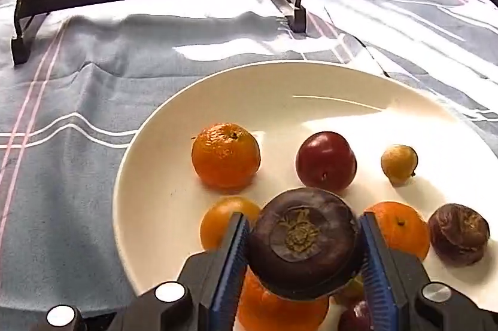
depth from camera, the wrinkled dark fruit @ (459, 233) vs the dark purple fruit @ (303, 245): farther
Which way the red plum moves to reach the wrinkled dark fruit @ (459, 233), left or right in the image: right.
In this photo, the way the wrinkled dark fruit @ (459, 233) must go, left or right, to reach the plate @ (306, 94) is left.
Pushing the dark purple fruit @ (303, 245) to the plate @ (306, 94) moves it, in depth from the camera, farther
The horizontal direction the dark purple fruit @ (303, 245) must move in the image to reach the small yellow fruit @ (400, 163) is right.
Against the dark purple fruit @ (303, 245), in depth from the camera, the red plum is farther.
